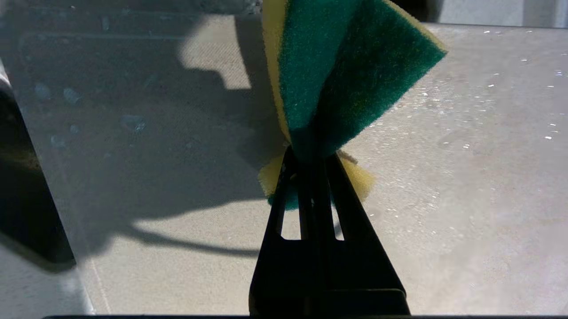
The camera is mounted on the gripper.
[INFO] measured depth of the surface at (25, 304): 268 millimeters
